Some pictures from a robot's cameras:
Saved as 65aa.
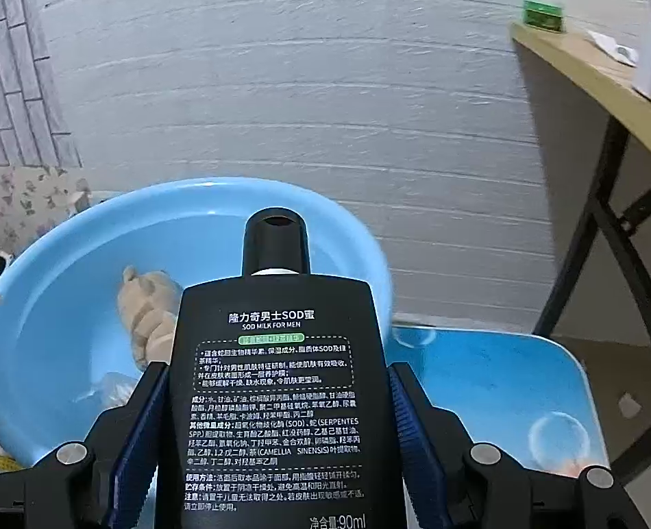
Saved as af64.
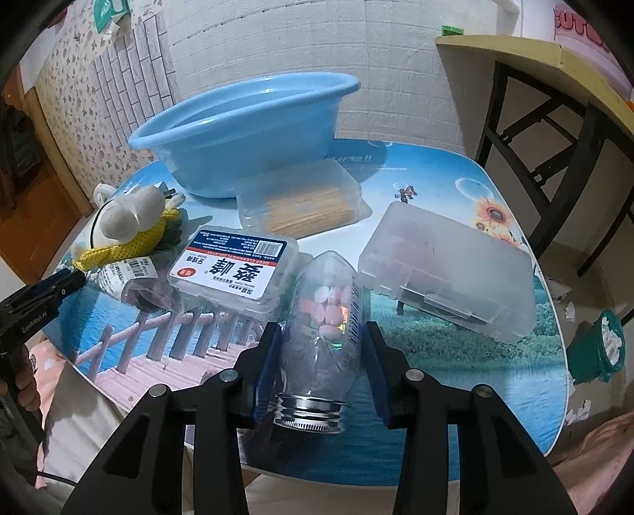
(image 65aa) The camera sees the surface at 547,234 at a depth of 735 millimeters.
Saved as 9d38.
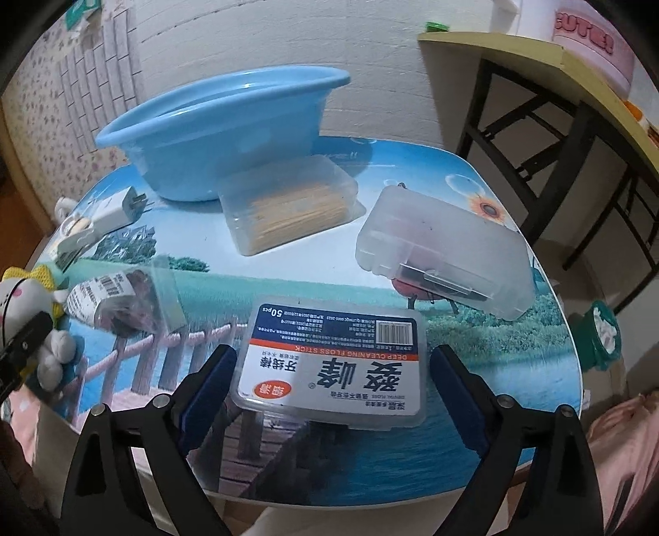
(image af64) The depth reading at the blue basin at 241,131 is 144 millimeters.
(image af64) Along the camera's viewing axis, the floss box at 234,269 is 133 millimeters out.
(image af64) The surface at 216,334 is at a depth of 135 millimeters.
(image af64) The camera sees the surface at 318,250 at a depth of 171 millimeters.
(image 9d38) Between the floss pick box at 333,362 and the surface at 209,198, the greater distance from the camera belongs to the surface at 209,198.
